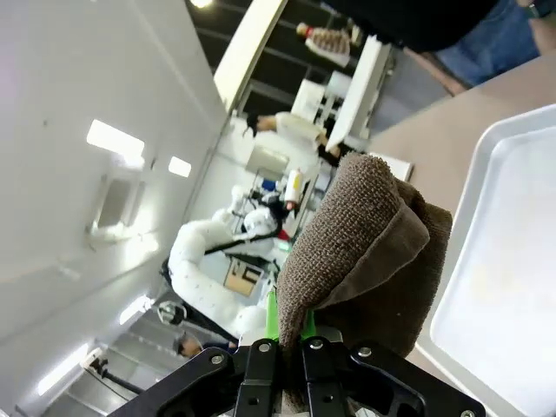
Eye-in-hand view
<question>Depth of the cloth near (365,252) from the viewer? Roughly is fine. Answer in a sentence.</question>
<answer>Seen from the camera, the cloth near (365,252) lies at a depth of 11cm.</answer>
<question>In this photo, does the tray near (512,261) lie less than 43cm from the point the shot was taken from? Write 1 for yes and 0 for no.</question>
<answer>1</answer>
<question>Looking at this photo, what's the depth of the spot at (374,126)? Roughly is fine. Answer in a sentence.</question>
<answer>From the lens, the spot at (374,126) is about 390cm away.</answer>
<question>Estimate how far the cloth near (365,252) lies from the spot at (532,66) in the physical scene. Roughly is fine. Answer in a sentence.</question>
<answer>Between the spot at (532,66) and the cloth near (365,252), the distance is 50cm.</answer>
